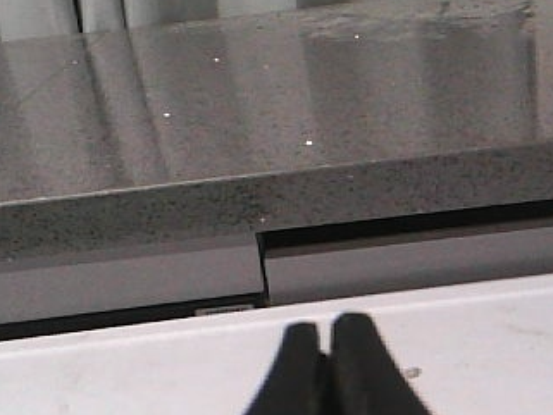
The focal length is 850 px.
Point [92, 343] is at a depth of 562 mm.
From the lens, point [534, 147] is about 514 mm away.
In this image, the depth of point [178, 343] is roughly 547 mm.
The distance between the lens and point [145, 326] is 571 mm.
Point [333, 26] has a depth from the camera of 944 mm.
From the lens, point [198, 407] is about 479 mm away.
